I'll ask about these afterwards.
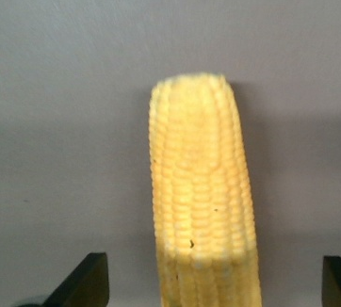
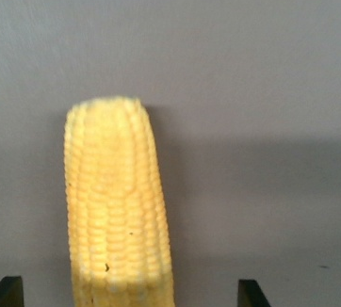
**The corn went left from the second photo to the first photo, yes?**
no

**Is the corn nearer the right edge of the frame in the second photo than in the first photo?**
no

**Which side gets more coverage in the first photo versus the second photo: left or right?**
left

